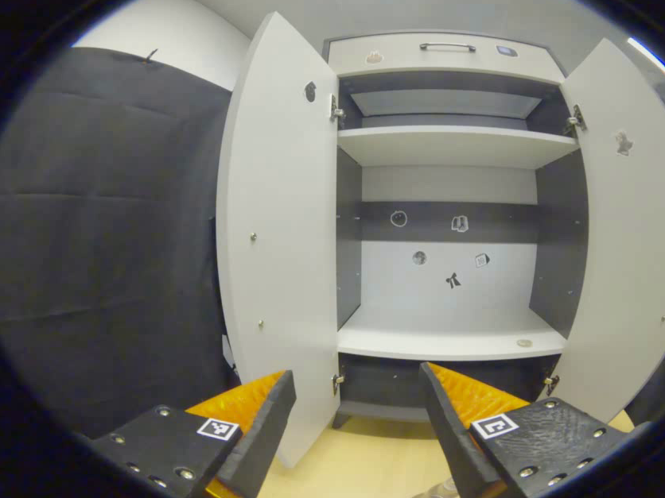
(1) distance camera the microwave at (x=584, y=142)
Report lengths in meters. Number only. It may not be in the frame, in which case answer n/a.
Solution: n/a
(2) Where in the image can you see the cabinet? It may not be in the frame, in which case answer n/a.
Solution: (x=450, y=191)
